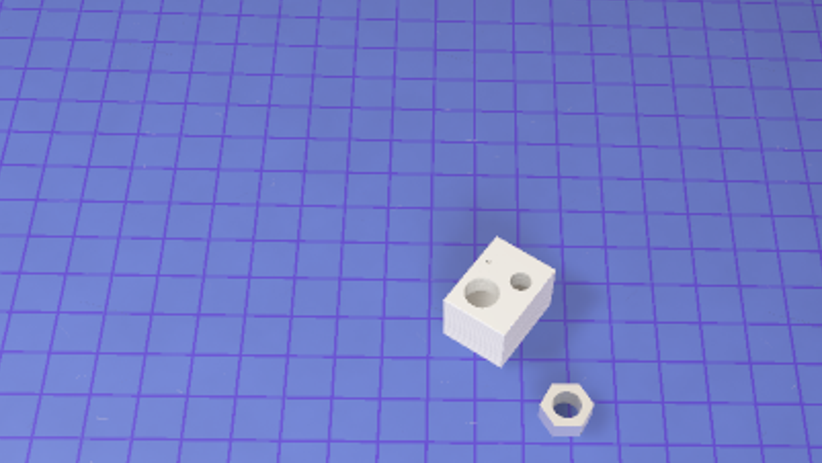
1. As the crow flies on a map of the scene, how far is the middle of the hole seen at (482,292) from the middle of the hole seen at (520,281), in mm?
34
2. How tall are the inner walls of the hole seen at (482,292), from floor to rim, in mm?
20
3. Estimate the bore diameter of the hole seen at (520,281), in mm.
18
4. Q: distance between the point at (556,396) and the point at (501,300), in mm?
91
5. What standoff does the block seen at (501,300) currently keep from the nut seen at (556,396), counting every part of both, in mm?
48
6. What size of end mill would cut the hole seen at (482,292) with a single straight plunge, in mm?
30
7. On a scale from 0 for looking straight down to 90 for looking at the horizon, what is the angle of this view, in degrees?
36
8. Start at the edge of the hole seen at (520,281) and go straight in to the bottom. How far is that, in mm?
20
